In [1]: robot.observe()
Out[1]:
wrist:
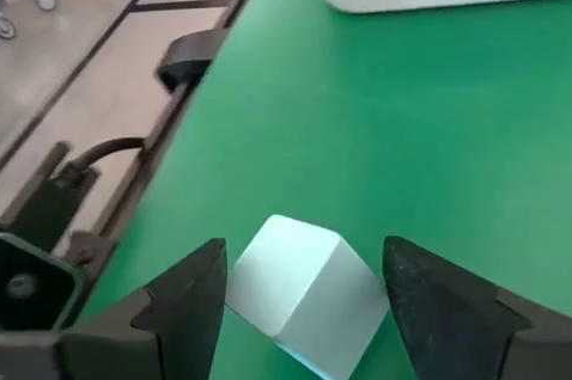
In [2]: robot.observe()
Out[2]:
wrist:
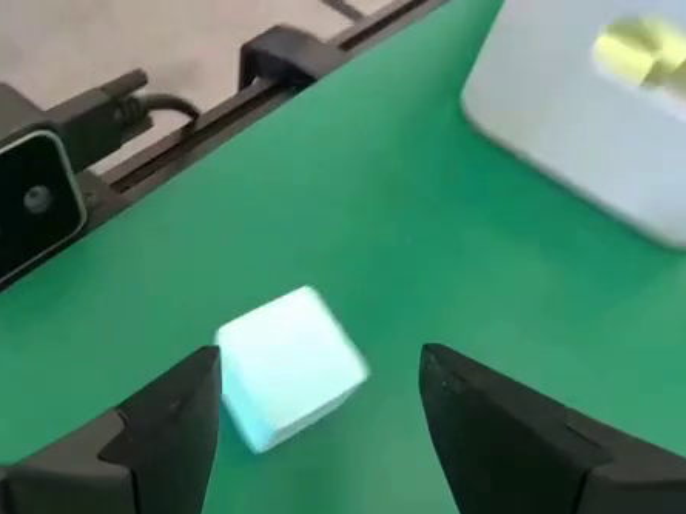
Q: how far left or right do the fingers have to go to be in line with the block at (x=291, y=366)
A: left 0.005 m
